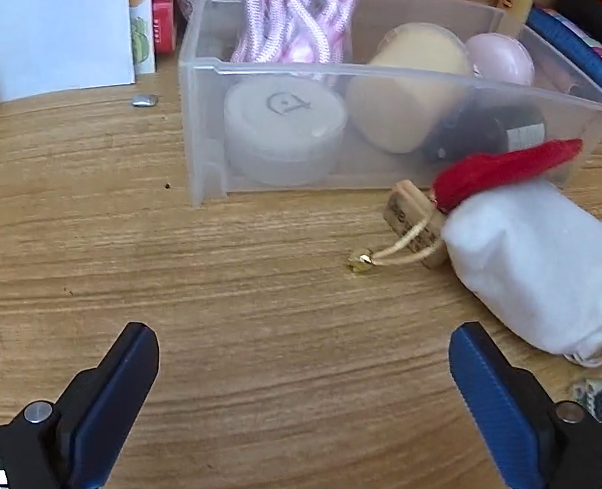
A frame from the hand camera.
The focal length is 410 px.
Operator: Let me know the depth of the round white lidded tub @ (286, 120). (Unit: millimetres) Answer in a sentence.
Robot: Seen from the camera, the round white lidded tub @ (286, 120) lies at a depth of 169 millimeters.
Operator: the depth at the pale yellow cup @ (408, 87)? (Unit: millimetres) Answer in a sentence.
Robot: From the viewpoint of this photo, the pale yellow cup @ (408, 87) is 163 millimeters away.
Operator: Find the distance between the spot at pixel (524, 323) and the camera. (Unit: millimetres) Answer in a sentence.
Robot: The picture puts the spot at pixel (524, 323) at a depth of 148 millimeters.
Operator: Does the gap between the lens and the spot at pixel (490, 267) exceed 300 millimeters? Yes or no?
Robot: no
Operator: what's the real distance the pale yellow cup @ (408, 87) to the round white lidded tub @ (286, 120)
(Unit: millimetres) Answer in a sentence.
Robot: From the pale yellow cup @ (408, 87) to the round white lidded tub @ (286, 120) it is 55 millimeters.
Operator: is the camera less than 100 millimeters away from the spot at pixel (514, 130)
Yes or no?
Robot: no
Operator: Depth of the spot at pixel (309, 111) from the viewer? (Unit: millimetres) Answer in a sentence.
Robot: The z-distance from the camera to the spot at pixel (309, 111) is 167 millimeters.
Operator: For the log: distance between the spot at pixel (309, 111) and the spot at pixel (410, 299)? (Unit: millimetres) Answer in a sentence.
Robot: The distance separating the spot at pixel (309, 111) and the spot at pixel (410, 299) is roughly 93 millimeters.
